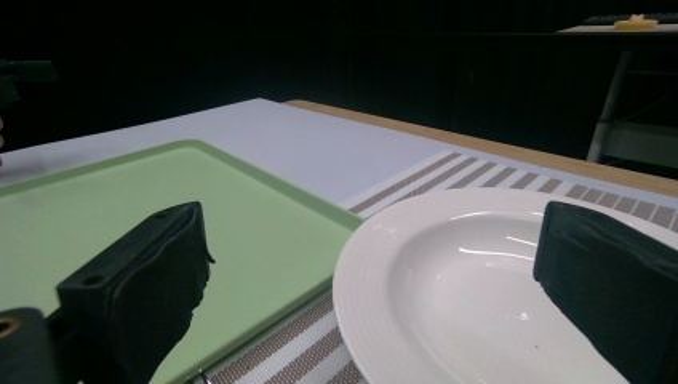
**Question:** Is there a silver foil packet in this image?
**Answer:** No.

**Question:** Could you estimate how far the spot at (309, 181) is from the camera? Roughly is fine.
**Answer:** 39 centimetres.

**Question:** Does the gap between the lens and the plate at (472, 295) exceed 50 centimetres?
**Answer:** No.

